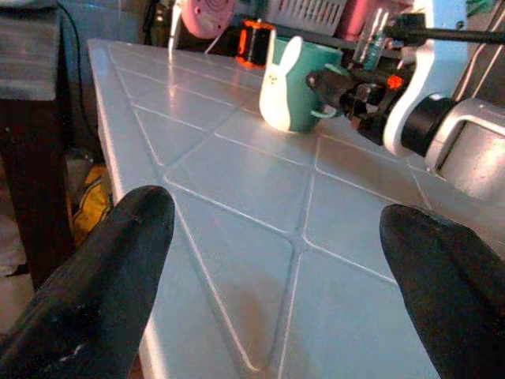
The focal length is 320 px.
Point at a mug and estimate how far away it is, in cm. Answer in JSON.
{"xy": [296, 82], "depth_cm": 33.3}
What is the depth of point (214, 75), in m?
0.549
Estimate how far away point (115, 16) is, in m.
0.884
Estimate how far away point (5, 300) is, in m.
0.747
